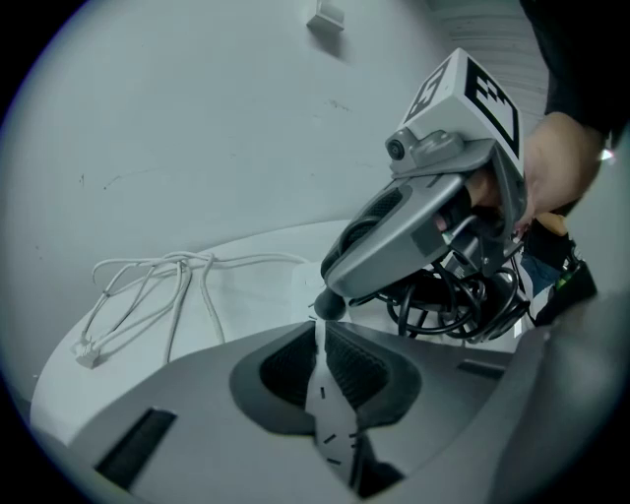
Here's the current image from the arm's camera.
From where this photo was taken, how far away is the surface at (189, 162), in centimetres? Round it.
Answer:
about 20 cm
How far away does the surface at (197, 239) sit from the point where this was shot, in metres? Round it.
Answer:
about 0.26 m
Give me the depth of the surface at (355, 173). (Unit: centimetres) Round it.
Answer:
about 42 cm
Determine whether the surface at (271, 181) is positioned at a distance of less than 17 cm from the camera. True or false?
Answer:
false
